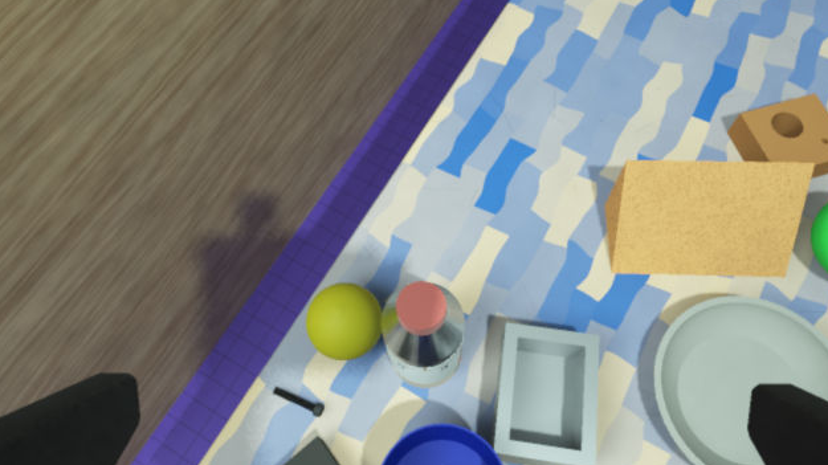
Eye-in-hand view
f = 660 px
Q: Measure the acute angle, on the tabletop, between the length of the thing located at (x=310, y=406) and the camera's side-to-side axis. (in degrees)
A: 23
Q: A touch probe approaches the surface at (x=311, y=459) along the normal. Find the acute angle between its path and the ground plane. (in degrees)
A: 80
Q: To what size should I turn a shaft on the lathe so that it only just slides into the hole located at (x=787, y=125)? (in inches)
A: 1.0
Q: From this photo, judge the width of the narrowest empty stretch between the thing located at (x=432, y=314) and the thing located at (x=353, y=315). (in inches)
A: 0.2
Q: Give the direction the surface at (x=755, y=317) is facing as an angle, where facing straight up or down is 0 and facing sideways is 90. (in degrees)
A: 53
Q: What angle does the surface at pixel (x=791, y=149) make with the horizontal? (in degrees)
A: 0
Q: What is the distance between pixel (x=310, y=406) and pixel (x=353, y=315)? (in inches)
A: 3.1
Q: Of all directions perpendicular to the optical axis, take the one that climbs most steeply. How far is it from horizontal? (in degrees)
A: 24
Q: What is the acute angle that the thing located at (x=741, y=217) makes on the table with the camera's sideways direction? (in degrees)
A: 2
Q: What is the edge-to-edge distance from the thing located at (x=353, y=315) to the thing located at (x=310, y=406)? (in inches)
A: 1.3
